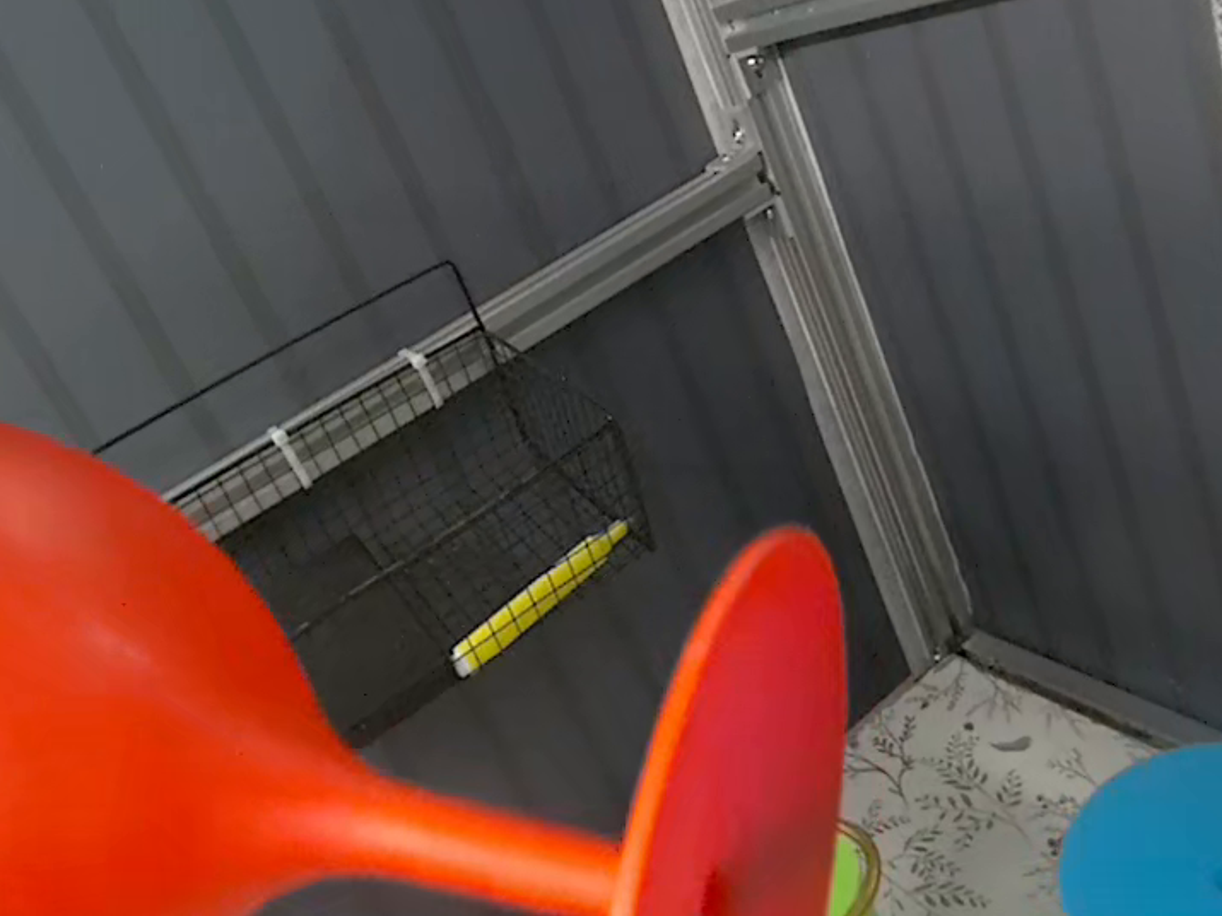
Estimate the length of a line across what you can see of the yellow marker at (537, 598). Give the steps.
True span ≈ 11.7 cm
Endpoints: (454, 668), (626, 525)
Apparent span = √((626 − 454)² + (668 − 525)²) = 224 px
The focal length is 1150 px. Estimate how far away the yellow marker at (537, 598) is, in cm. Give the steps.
Depth = focal length × true span ÷ apparent span = 1150 × 11.7 ÷ 224 = 60.1 cm
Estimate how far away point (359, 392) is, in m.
0.678
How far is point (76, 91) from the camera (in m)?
0.609
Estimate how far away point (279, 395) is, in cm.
67.6
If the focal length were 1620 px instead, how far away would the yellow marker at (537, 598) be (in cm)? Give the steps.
Depth = focal length × true span ÷ apparent span = 1620 × 11.7 ÷ 224 = 84.6 cm
